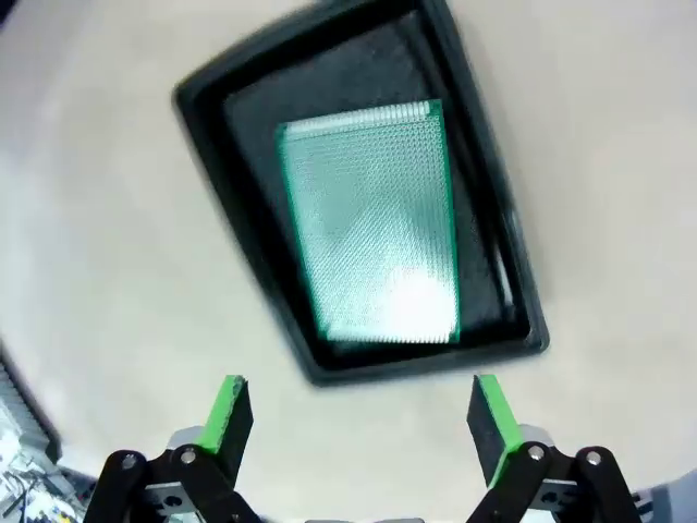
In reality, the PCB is 7.8 cm wide.
